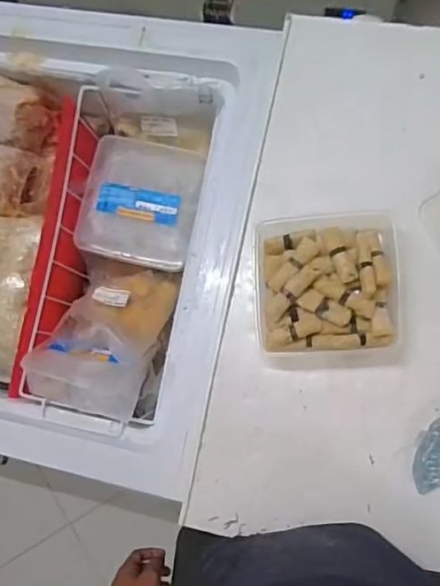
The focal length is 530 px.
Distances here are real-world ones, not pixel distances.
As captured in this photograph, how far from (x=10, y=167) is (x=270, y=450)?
2.057ft

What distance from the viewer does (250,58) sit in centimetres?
80.2

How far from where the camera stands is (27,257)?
2.924ft

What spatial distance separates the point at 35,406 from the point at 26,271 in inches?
9.02

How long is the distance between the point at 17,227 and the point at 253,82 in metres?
0.444

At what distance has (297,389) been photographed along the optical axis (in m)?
0.644

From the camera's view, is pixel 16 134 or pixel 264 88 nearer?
pixel 264 88

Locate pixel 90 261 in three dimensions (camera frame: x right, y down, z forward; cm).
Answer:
(-23.4, -5.0, 97.2)

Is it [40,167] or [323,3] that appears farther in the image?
[323,3]

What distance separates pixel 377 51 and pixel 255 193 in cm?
22.3

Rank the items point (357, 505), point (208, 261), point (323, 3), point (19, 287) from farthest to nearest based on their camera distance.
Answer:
point (323, 3)
point (19, 287)
point (208, 261)
point (357, 505)

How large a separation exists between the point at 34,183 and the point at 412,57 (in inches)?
24.90

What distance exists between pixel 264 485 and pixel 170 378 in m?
0.221

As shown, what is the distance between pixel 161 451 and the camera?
745mm

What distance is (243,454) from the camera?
0.643 metres

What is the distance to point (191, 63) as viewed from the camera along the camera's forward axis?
2.751 feet

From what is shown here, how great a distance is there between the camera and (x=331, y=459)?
62.7 centimetres

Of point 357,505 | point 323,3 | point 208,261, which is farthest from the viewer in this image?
point 323,3

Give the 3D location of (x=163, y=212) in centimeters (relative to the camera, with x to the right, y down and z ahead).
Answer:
(-9.2, -12.5, 89.0)

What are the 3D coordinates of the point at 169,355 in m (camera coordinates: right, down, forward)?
(-0.076, 0.097, 0.789)

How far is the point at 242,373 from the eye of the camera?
655 millimetres

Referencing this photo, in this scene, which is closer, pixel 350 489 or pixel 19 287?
pixel 350 489

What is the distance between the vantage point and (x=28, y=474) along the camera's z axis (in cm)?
153.3
